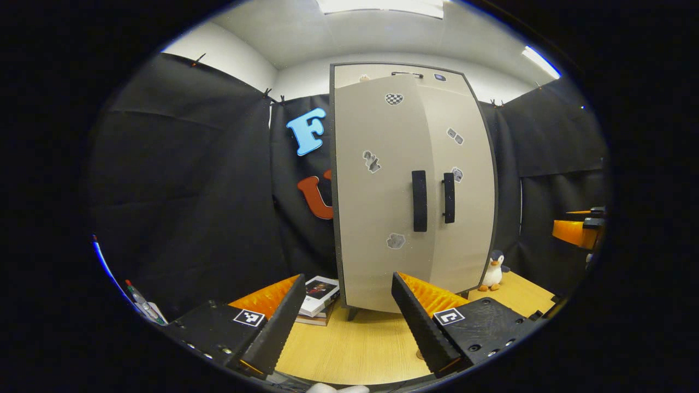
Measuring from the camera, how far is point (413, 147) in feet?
1.22

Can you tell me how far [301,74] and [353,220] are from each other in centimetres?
162.5

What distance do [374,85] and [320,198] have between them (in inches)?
30.70

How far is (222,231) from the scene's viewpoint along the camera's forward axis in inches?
23.88

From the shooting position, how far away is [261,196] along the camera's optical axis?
33.87 inches

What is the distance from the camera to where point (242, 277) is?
0.67m

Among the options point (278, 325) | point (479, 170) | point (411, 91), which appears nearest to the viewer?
point (278, 325)

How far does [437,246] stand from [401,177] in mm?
222

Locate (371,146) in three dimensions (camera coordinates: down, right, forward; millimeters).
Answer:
(-146, 44, 403)

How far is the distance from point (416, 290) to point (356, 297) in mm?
443

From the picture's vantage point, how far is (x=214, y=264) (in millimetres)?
538

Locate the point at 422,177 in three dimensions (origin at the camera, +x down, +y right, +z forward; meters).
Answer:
(-0.055, 0.151, 0.360)

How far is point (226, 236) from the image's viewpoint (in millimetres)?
624

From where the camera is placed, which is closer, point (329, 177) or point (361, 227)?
point (361, 227)

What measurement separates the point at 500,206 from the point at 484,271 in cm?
61.4

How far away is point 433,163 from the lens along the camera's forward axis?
377 millimetres

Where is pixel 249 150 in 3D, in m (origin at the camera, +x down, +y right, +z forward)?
(-0.288, -0.530, 0.758)

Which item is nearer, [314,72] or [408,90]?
[408,90]

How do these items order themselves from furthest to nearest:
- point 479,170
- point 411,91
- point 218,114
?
point 218,114, point 479,170, point 411,91

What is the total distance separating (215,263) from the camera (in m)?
0.54

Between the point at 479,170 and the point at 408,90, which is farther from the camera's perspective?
the point at 479,170

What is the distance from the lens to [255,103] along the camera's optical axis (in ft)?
2.42

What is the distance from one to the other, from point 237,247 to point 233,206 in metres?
0.22
